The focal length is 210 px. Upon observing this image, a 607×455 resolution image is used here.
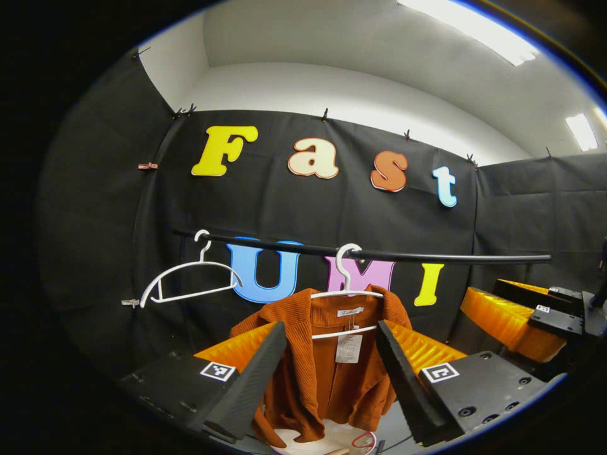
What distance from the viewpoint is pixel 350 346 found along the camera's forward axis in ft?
0.983

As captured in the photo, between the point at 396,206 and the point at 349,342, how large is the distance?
0.729m

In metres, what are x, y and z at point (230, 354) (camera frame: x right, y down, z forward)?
(-0.047, 0.085, 0.093)

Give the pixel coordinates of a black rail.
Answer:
[434,258]

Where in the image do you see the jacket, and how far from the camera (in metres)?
[324, 373], 0.296 metres

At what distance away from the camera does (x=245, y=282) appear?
75.2 centimetres

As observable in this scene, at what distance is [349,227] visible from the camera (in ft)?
2.721

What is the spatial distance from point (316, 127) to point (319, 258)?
27.84 inches

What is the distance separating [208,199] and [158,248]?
34.6 cm

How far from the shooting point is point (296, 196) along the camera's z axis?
0.833 meters

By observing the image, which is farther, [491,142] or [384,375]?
[491,142]

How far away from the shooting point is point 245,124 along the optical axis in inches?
33.85

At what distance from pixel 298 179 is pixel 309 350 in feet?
2.442

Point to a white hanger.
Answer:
(346, 292)

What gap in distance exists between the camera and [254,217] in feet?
2.630

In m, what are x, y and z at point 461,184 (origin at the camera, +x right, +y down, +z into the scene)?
(0.819, -0.269, 0.800)

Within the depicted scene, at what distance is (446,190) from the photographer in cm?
81.7

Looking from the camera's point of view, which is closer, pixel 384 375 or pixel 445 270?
pixel 384 375

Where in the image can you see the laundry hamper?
[333, 440]

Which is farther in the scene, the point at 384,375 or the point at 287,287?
the point at 287,287

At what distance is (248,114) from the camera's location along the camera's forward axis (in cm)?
87.2
